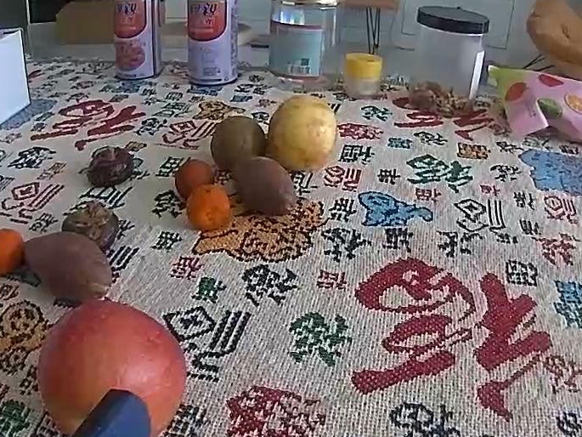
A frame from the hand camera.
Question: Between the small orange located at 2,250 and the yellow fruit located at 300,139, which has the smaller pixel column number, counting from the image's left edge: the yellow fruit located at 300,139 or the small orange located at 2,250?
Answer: the small orange

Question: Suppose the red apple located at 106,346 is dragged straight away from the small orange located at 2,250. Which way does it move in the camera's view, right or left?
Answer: right

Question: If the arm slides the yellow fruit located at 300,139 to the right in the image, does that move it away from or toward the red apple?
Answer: away from

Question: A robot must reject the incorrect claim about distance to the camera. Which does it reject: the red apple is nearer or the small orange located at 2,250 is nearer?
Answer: the small orange is nearer

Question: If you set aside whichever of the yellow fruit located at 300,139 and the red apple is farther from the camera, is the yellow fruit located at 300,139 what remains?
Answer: no

